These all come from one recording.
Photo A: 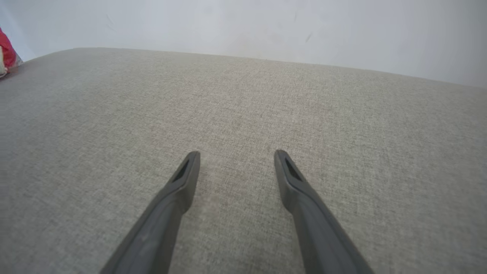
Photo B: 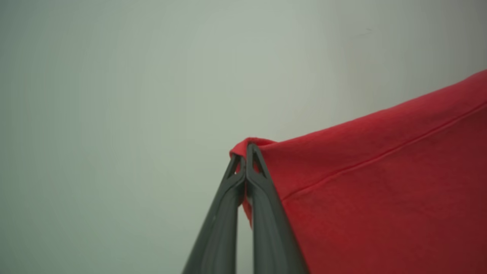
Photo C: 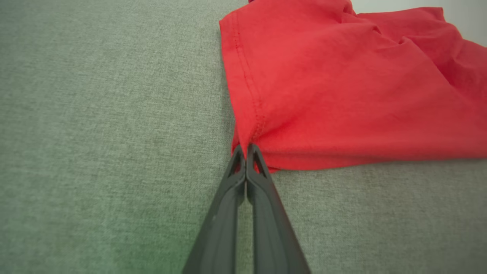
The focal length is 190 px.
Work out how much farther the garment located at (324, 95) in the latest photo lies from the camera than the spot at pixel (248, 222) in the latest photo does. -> 5.3 cm
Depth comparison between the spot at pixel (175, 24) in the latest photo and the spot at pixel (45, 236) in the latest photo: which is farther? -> the spot at pixel (175, 24) in the latest photo
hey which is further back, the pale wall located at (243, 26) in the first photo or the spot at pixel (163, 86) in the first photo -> the pale wall located at (243, 26) in the first photo
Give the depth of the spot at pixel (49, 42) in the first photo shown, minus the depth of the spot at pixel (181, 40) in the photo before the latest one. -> 12.7 cm
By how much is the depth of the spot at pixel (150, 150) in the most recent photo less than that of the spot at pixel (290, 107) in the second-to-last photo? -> 46.7 cm
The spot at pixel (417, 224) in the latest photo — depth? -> 11.7 cm
